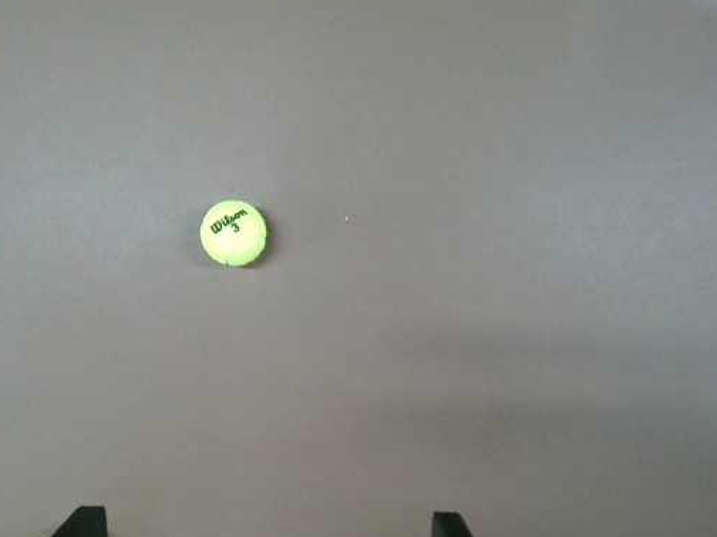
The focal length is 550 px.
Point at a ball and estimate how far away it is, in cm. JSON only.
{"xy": [232, 232], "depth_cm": 56.0}
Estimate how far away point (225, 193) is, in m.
0.613
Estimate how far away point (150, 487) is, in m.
0.658
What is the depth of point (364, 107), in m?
0.597
